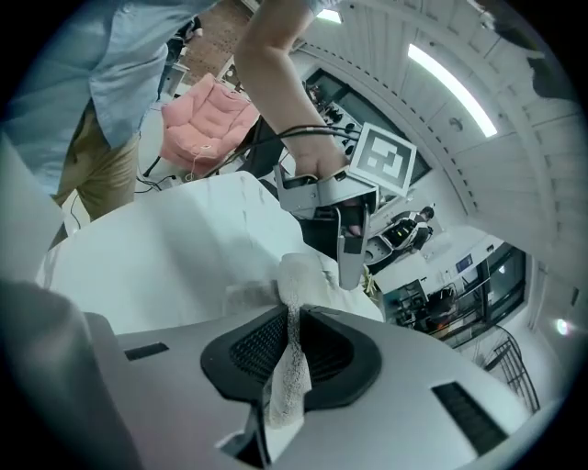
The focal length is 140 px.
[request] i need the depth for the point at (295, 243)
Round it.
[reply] roughly 12 inches
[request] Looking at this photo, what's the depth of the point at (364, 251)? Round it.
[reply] roughly 6 inches
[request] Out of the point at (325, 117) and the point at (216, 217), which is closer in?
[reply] the point at (216, 217)
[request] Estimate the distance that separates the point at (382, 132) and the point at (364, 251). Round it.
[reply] roughly 5 inches
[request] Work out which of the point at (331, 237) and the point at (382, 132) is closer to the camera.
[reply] the point at (382, 132)
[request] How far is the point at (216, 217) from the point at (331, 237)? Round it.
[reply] roughly 7 inches
